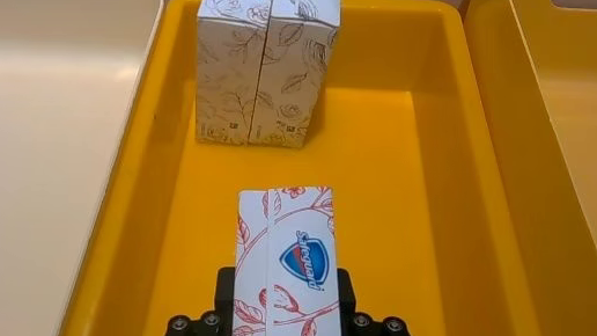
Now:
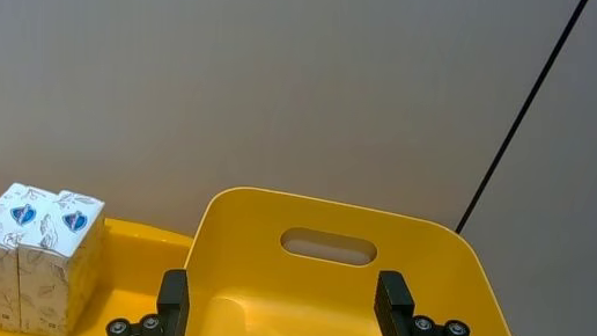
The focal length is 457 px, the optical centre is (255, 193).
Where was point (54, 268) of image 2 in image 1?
[314, 47]
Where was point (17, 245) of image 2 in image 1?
[267, 20]
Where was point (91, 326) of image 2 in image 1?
[320, 130]
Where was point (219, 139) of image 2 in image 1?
out of view
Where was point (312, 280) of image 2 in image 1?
[579, 44]
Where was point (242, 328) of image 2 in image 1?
hidden
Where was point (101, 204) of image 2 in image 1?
out of view
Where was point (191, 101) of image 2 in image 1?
out of view
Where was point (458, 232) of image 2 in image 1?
out of view
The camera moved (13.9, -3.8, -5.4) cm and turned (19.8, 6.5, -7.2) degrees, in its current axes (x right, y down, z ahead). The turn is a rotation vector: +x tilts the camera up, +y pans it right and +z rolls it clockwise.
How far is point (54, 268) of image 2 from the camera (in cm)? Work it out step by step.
Same point in image 1: (314, 47)
Lens distortion: small
Without the rotation = (314, 47) rotated by (-19.8, -6.5, 7.2) degrees = (267, 215)
Shift in x = 267 - 54 = 213 px
Pixels from centre = 267 - 255 = 12 px
Depth = (focal length * move right - pixels from centre * move ahead) / shift = (457 * 13.9 - 12 * (-5.4)) / 213 = (6352.3 - (-64.8)) / 213 = 6417.1 / 213 = 30.1 cm
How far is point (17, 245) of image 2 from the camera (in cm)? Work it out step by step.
Same point in image 1: (267, 20)
Lens distortion: small
Without the rotation = (267, 20) rotated by (-19.8, -6.5, 7.2) degrees = (226, 185)
Shift in x = 226 - 17 = 209 px
Pixels from centre = 226 - 255 = -29 px
Depth = (focal length * move right - pixels from centre * move ahead) / shift = (457 * 13.9 - (-29) * (-5.4)) / 209 = (6352.3 - 156.6) / 209 = 6195.7 / 209 = 29.6 cm
